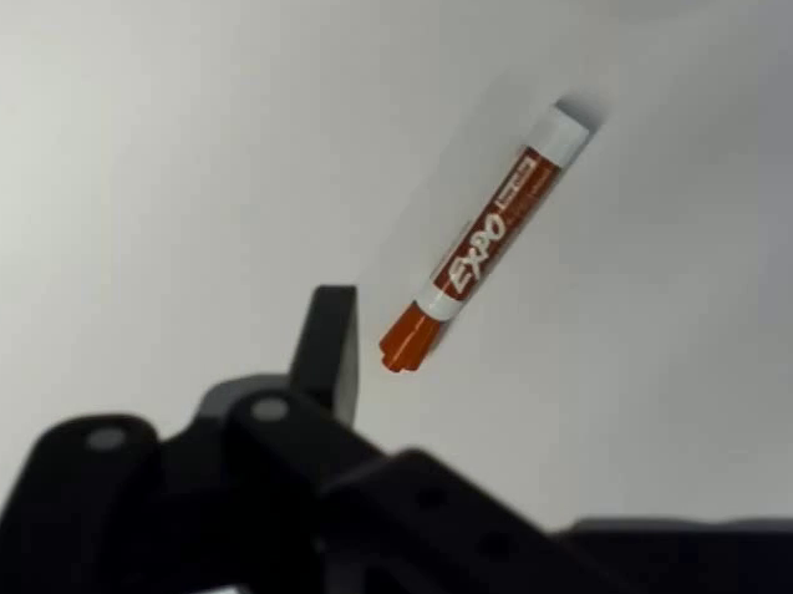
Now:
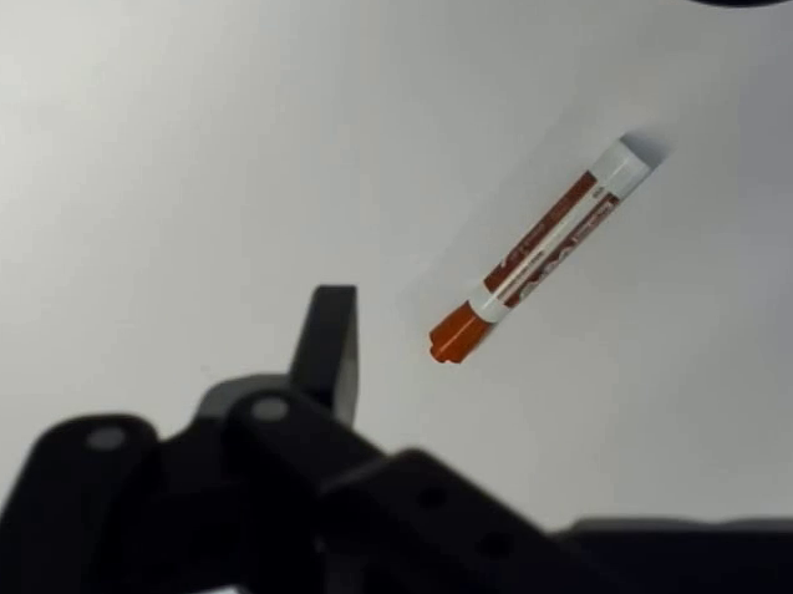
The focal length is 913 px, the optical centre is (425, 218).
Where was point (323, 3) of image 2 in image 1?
out of view
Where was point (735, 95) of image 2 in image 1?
[678, 58]
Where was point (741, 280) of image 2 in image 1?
[703, 253]
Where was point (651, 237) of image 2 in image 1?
[605, 216]
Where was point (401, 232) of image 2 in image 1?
[341, 235]
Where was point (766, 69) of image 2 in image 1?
[707, 28]
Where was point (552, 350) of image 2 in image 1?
[512, 346]
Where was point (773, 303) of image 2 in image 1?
[738, 274]
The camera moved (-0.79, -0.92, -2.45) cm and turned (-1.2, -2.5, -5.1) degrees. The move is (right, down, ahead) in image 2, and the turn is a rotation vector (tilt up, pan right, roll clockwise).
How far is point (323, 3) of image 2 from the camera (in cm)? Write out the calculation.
Same point in image 1: out of view, so can't triangulate
Depth by eye ≈ 36.5 cm
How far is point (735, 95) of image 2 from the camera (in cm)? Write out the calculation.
Same point in image 1: (678, 58)
Lens distortion: small
Corrected for the turn = (678, 58) rotated by (1.2, 2.5, 5.1) degrees = (737, 61)
Parallax in y = 61 - 95 = -34 px
Pixels from centre = 61 - 218 = -157 px
Depth = (focal length · move down - pixels from centre · move ahead) / parallax = (913 · (-0.92) - (-157) · (-2.45)) / (-34) = (-839.96 - 384.65) / (-34) = -1224.61 / (-34) = 36.0 cm
